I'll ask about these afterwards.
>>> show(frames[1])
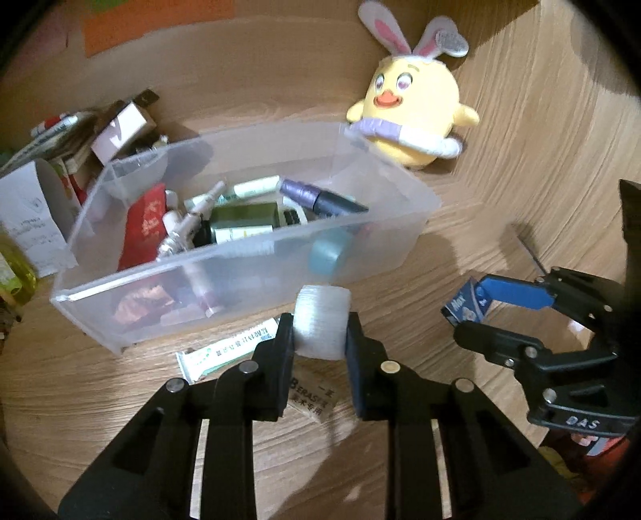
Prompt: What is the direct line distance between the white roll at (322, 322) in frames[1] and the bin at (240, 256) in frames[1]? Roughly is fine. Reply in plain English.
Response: A string stretched from the white roll at (322, 322) in frames[1] to the bin at (240, 256) in frames[1] would measure 0.05 m.

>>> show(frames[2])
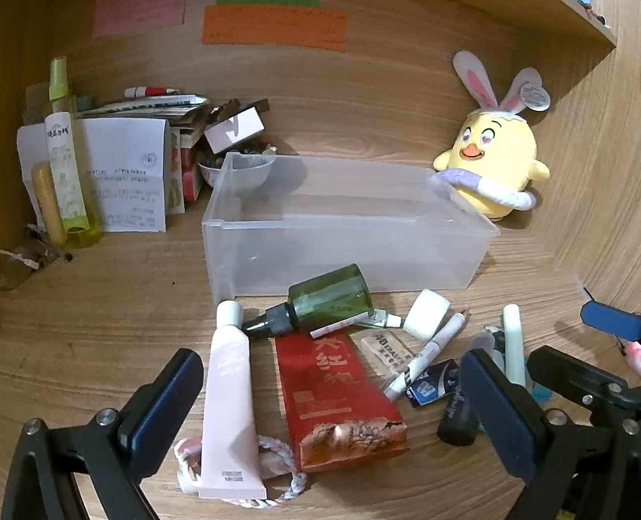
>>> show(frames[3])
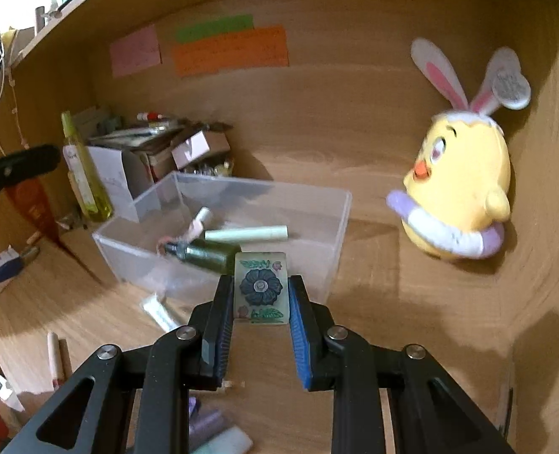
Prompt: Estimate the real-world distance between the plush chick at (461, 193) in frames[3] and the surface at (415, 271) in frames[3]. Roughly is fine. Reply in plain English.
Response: Taking depth into account, the plush chick at (461, 193) in frames[3] and the surface at (415, 271) in frames[3] are 0.11 m apart.

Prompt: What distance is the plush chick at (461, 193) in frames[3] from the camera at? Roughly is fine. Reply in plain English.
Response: Seen from the camera, the plush chick at (461, 193) in frames[3] lies at a depth of 0.21 m.

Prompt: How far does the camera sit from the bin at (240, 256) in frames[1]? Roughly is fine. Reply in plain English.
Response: The estimated depth of the bin at (240, 256) in frames[1] from the camera is 0.12 m.

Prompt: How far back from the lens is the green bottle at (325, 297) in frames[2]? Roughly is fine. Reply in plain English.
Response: Along the camera's viewing axis, the green bottle at (325, 297) in frames[2] is 0.21 m out.

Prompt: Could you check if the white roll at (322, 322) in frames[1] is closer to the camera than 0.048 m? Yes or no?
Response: No

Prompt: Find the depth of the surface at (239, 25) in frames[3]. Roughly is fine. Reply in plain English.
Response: The distance between the lens and the surface at (239, 25) in frames[3] is 0.31 m.

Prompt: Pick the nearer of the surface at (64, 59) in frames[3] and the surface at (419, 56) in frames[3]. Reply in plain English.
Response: Looking at the surface at (64, 59) in frames[3] and the surface at (419, 56) in frames[3], the camera sits closer to the surface at (419, 56) in frames[3].

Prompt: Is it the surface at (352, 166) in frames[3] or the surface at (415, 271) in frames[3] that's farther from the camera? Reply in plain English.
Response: Of the surface at (352, 166) in frames[3] and the surface at (415, 271) in frames[3], the one sitting further away is the surface at (352, 166) in frames[3].

